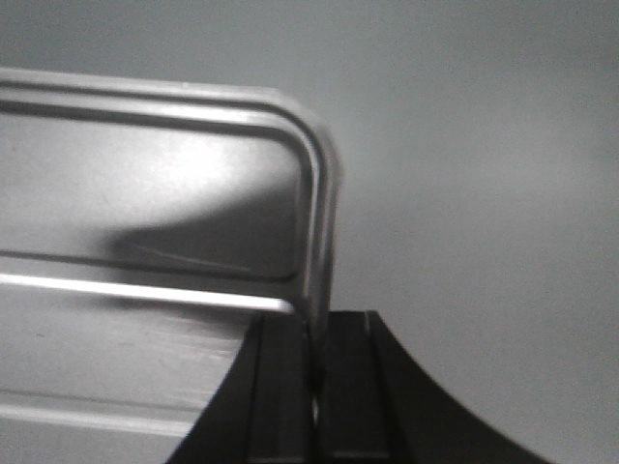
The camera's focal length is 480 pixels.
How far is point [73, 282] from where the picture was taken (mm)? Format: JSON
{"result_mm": 126}
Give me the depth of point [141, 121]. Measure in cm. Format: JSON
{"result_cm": 11.4}
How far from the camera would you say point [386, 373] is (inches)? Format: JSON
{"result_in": 3.4}
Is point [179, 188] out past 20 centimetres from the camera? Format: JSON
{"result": false}
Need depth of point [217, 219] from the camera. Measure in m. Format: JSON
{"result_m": 0.118}
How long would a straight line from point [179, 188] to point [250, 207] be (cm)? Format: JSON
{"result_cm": 1.8}
